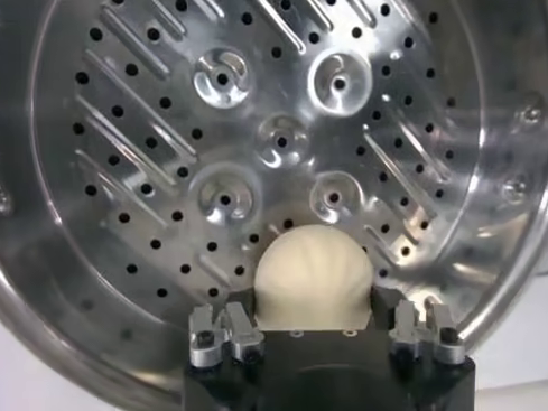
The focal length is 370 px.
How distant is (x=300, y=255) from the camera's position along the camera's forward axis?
0.769ft

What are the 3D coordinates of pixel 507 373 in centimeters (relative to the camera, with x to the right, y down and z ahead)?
(32.0, 23.0, 47.8)

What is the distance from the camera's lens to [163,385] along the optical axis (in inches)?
7.57

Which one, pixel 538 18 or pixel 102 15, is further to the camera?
pixel 102 15

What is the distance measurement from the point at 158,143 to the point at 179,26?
0.067m

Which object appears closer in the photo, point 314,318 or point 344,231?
point 314,318

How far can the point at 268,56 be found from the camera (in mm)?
221

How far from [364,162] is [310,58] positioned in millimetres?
74

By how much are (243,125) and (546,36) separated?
169 millimetres

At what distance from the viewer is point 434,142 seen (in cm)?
24.8

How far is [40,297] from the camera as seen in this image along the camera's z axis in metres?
0.176

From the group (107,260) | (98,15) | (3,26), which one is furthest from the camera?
(107,260)

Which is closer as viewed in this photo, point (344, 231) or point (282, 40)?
point (282, 40)

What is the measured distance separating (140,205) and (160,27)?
0.104 meters

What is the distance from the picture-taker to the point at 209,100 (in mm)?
223

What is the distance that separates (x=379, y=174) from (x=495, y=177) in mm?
77

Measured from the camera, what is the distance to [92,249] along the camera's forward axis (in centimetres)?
23.0

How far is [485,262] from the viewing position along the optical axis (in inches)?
8.66

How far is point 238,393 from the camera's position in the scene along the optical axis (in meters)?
0.132

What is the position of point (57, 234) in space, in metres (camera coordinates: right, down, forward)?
(-0.121, 0.016, 0.213)

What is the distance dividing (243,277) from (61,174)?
12.6cm

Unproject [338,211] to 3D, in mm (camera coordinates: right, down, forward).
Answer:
(44, 4, 247)

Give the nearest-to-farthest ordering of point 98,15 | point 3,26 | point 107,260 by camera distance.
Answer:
point 3,26 → point 98,15 → point 107,260
